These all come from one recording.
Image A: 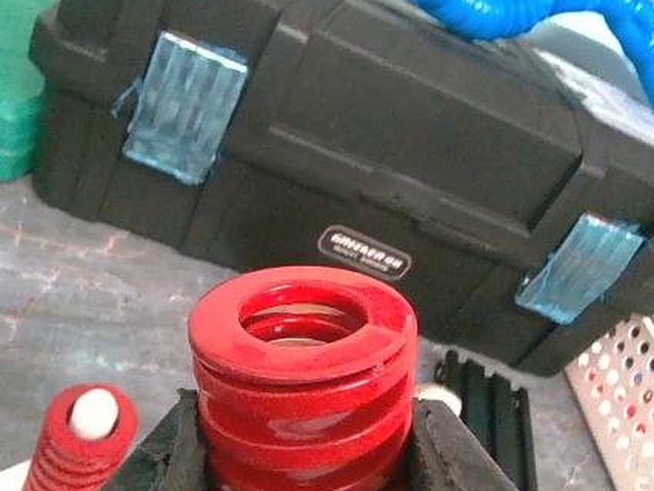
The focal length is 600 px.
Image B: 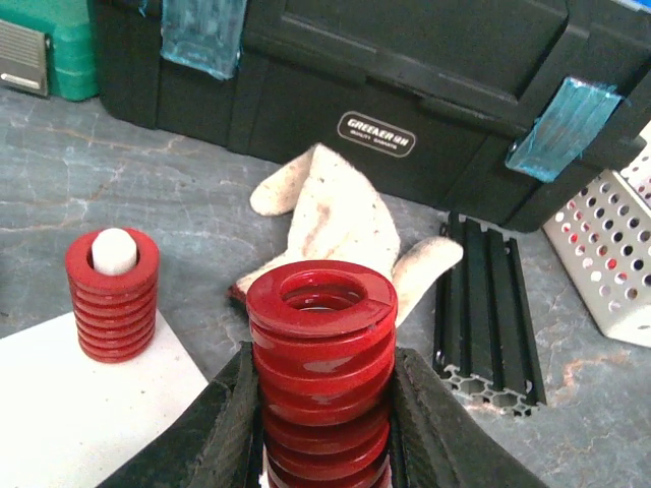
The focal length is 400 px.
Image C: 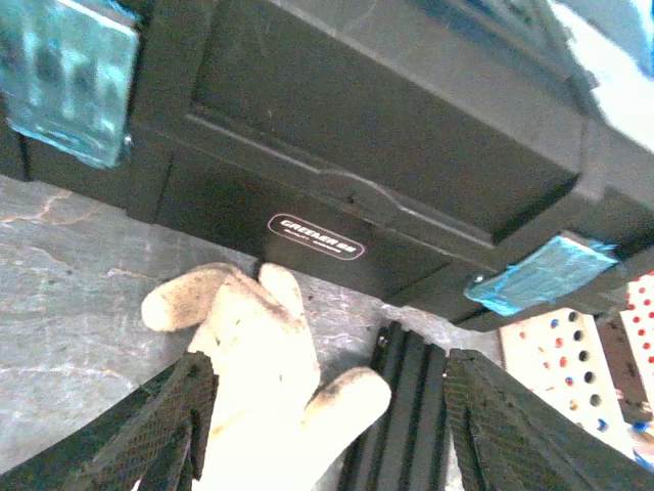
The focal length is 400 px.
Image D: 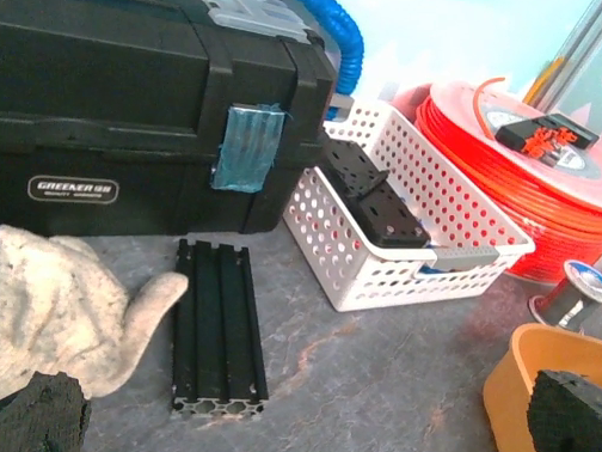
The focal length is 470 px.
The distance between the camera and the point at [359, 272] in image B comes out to 4 inches.
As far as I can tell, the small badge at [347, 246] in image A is 15 inches from the camera.
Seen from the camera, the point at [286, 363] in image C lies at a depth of 8 inches.
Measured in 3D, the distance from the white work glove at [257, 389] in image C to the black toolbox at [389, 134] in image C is 5 inches.
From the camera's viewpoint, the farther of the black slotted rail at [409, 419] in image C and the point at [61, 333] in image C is the black slotted rail at [409, 419] in image C.
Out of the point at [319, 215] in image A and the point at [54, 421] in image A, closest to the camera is the point at [54, 421] in image A.
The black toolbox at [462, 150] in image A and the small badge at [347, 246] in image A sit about 4 inches from each other.
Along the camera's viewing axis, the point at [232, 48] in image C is 6 inches out.
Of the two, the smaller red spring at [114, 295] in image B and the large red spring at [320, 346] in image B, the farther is the smaller red spring.
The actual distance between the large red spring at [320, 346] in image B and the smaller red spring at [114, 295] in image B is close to 4 inches.
